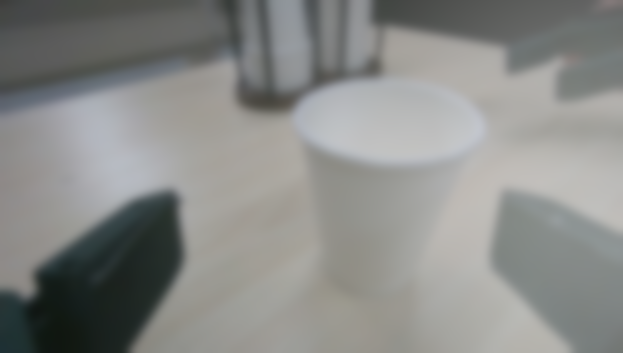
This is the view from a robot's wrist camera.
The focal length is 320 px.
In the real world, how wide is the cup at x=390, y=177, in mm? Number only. 66
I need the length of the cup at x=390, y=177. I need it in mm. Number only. 100
